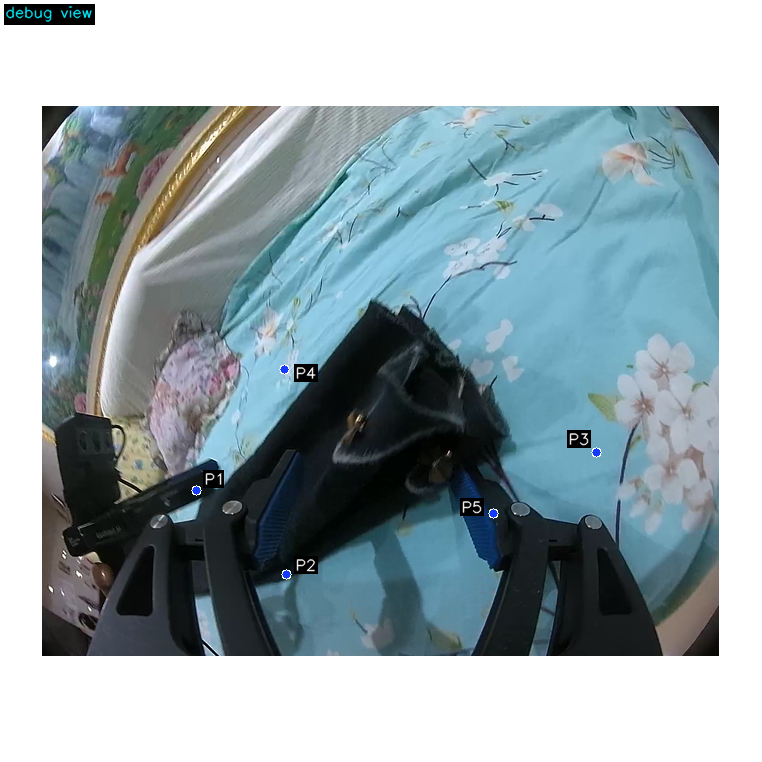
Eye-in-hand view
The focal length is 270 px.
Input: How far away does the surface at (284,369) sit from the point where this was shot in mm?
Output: 368
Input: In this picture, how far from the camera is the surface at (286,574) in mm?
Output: 165
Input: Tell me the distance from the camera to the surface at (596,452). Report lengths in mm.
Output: 74
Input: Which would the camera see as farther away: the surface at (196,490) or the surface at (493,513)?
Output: surface at (196,490)
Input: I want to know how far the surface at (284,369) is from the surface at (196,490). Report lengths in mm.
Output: 206
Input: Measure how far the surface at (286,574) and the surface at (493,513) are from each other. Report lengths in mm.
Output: 182
